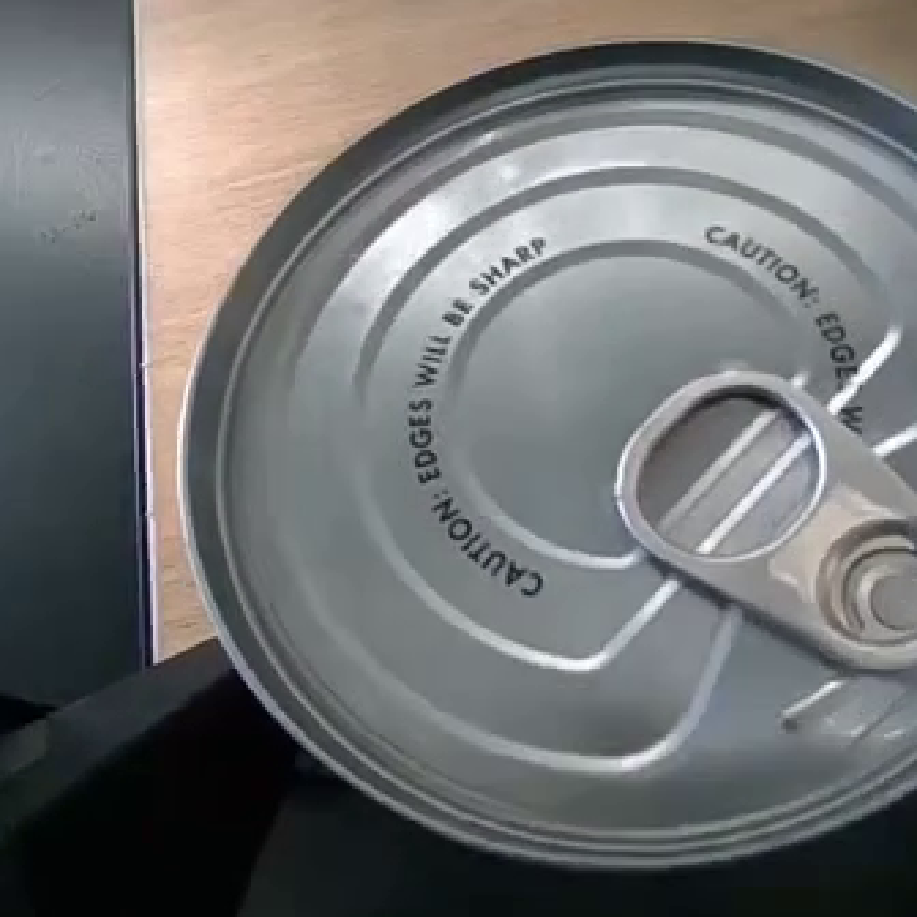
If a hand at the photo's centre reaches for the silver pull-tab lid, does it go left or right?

right

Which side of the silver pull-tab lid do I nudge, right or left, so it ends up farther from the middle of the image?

left

